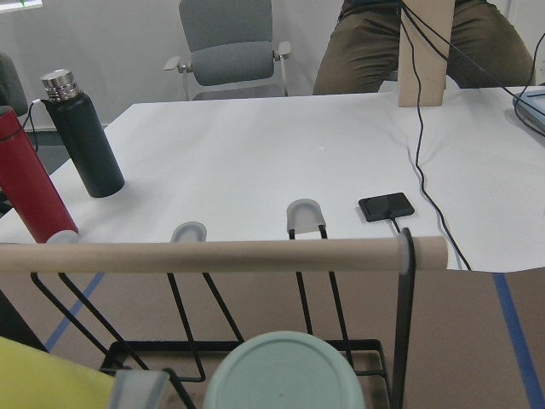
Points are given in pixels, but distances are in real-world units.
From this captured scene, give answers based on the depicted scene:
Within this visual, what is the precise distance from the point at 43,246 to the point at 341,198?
0.518 meters

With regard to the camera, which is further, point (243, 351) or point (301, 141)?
point (301, 141)

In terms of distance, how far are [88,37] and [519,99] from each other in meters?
2.328

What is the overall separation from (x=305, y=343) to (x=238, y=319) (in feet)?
0.724

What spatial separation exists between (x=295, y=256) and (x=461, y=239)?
46.0cm

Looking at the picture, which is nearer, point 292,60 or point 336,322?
point 336,322

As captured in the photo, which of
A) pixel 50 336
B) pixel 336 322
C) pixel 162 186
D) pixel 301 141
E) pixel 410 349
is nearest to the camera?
pixel 410 349

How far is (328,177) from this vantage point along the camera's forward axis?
0.711 m

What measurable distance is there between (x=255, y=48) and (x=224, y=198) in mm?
1457

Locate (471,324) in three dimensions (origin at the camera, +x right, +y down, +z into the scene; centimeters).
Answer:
(16.4, 9.7, 32.5)

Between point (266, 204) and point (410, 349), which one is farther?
point (266, 204)

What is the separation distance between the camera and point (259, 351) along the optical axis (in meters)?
0.153

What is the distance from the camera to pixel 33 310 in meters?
0.402

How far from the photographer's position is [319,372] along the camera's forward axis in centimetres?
14.3

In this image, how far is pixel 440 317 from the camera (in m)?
0.334

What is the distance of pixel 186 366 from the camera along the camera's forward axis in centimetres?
32.8

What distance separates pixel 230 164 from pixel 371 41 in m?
0.612

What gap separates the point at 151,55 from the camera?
231.0 centimetres

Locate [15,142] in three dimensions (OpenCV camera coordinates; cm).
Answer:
(-35.1, -8.7, 53.9)

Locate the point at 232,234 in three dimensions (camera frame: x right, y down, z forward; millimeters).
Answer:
(-62, 45, 616)

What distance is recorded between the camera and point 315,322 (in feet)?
1.139

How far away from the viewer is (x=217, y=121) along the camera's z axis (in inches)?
38.08

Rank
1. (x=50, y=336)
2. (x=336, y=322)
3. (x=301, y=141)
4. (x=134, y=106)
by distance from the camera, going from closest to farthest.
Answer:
1. (x=336, y=322)
2. (x=50, y=336)
3. (x=301, y=141)
4. (x=134, y=106)
